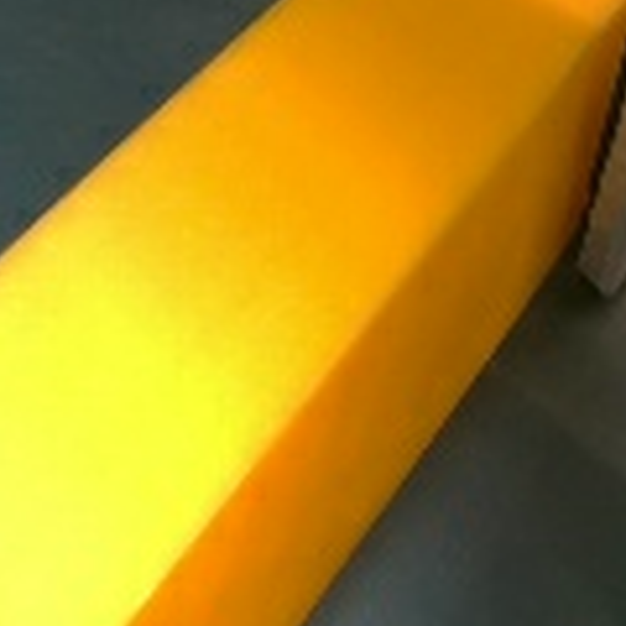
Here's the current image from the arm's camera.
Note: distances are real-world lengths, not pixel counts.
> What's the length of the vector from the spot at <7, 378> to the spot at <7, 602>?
1.8 centimeters
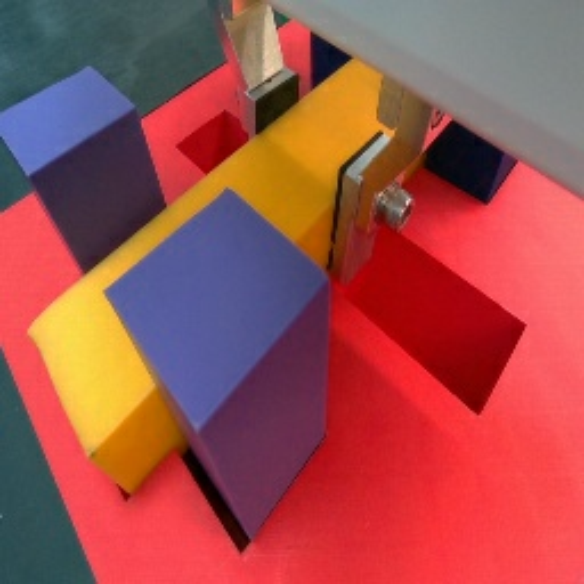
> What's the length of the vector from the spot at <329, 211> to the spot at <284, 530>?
7.2 centimeters
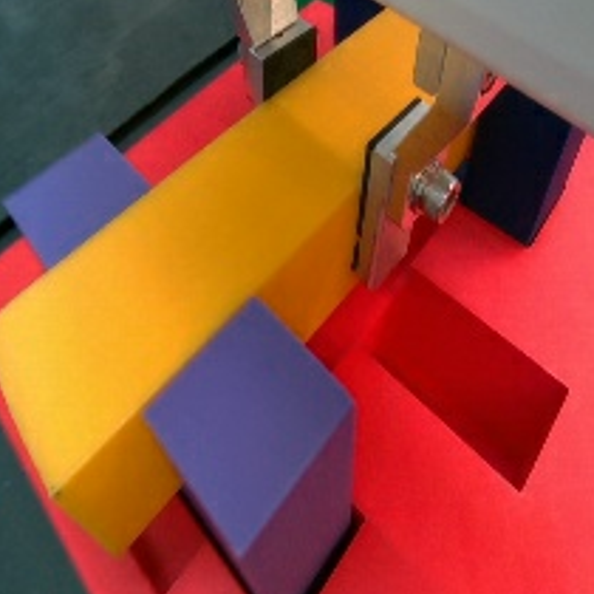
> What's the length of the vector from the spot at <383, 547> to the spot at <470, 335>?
7.0 centimeters
